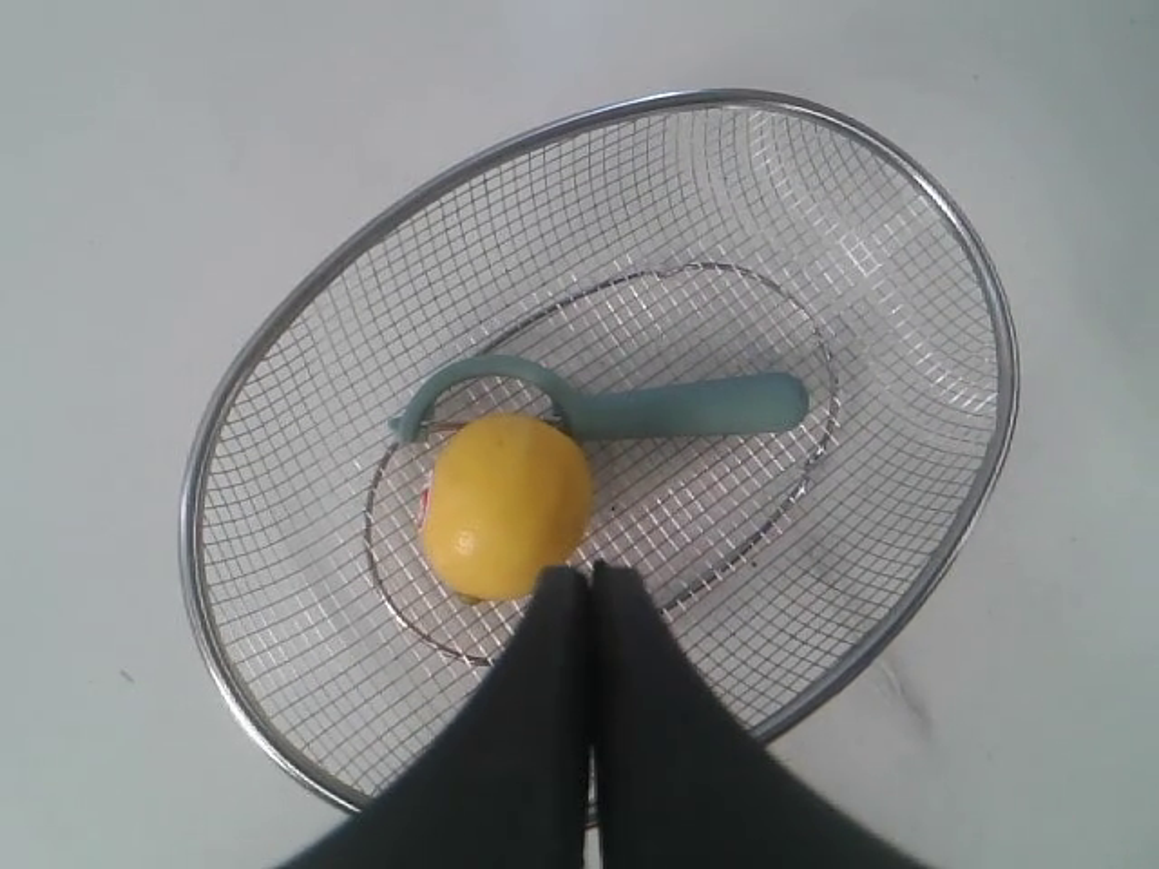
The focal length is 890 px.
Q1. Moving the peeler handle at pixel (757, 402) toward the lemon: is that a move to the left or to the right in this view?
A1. Left.

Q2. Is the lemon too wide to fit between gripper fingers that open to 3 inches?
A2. No.

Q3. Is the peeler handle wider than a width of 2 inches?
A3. No.

